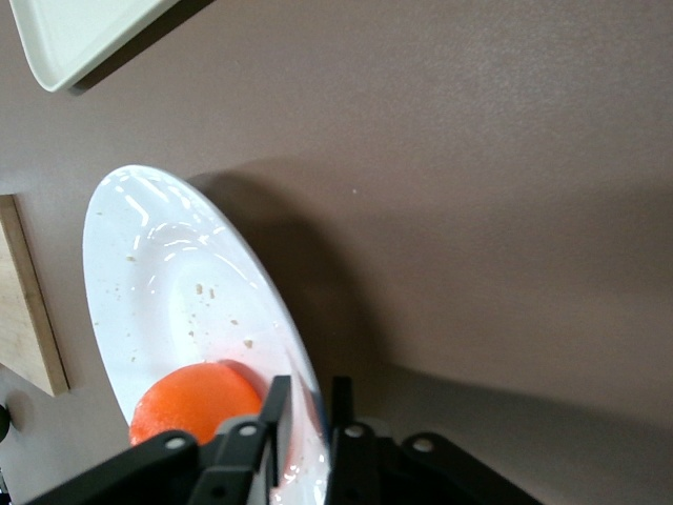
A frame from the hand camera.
I'd like the distance from the camera to the surface at (498,127). Use centimetres.
Close to 12.3 centimetres.
Tell me the distance from the camera to the surface at (388,448). Use centimetres.
Roughly 11.6 centimetres.
Estimate how far the surface at (498,127) lies from the surface at (609,407) in the physical scene. Use centimetres.
Roughly 9.1 centimetres.
